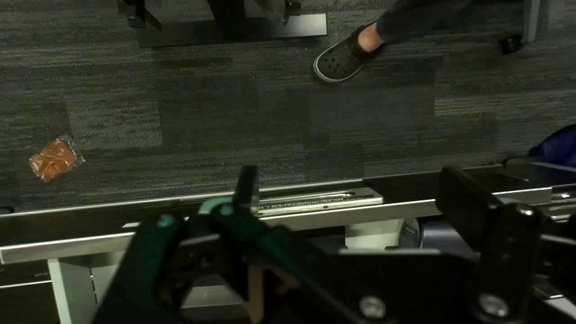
Which sits in front relative to the camera, the surface at (308, 15) or the surface at (511, 285)? Reply in plain English. -> That's the surface at (511, 285).
Length of the straight line joining the surface at (302, 110) and the surface at (422, 48)? Reply in plain English. -> approx 50.7 centimetres
Calculate the distance from the surface at (419, 247) to the surface at (554, 31). Reply in plain English. -> approx 138.2 centimetres
Depth-wise, which is further back, the surface at (419, 247) or the surface at (302, 110)? Reply in plain English. -> Probably the surface at (302, 110).
The surface at (554, 31) is less than 60 centimetres from camera, true? -> no
